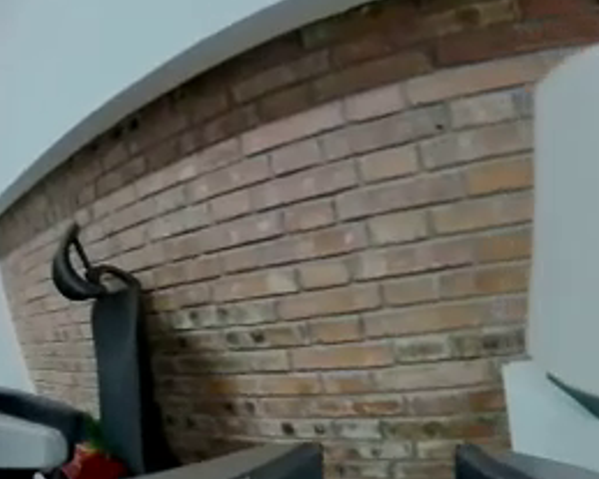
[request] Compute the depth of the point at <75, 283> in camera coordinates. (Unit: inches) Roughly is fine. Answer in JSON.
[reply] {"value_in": 28}
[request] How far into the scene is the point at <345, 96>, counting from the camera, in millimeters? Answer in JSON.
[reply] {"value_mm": 651}
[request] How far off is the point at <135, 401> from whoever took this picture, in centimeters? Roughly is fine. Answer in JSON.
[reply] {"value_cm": 70}
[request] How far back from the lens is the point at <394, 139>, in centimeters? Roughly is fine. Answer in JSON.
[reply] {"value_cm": 61}
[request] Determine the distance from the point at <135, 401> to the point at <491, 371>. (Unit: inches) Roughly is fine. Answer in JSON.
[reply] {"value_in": 29}
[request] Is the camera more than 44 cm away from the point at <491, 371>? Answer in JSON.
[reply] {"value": true}
